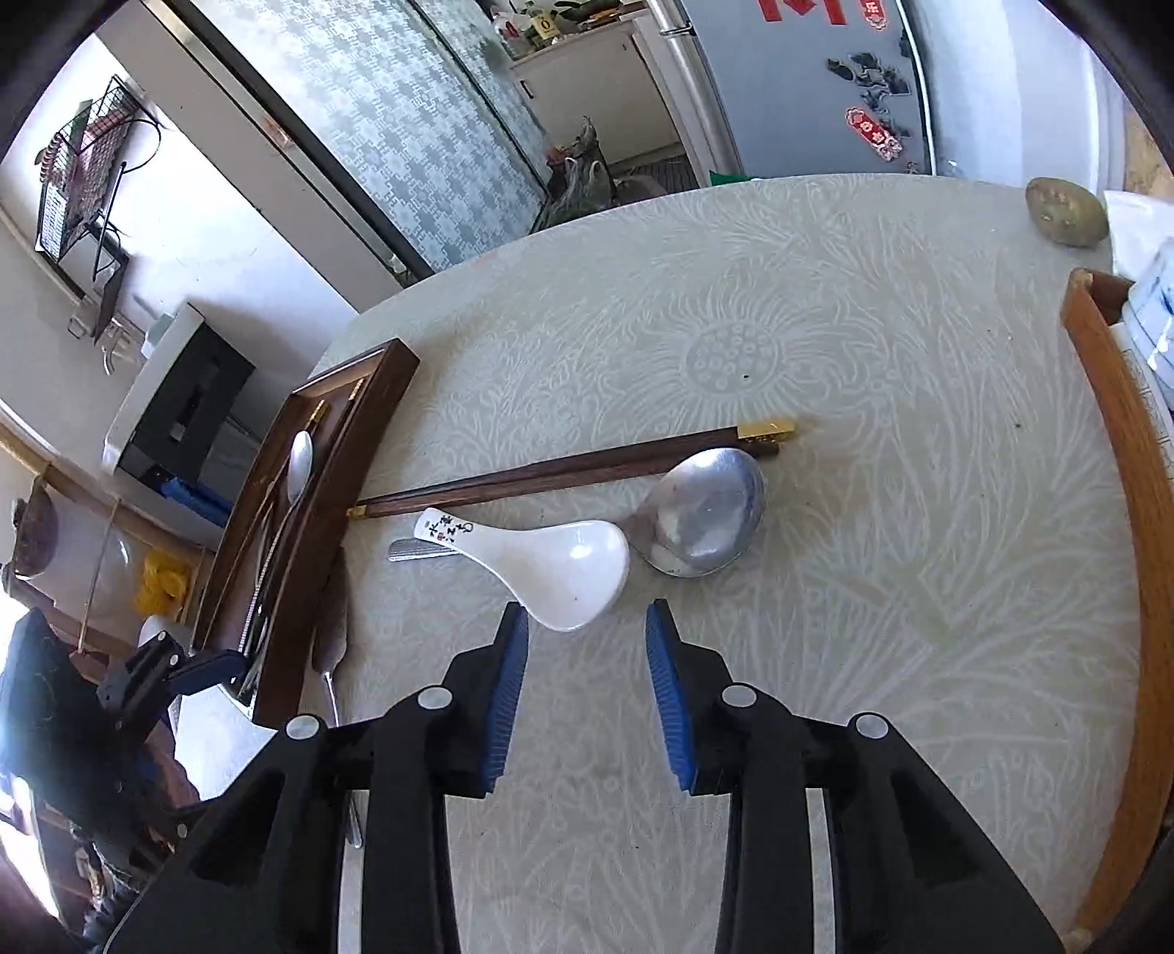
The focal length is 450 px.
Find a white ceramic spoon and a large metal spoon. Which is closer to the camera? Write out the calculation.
White ceramic spoon: pixel (558, 566), depth ≈ 16.6 cm
Large metal spoon: pixel (705, 514), depth ≈ 13.7 cm
Compare the depths: 13.7 < 16.6
Answer: large metal spoon
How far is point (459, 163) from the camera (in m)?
1.02
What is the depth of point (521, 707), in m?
0.15
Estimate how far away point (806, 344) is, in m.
0.17
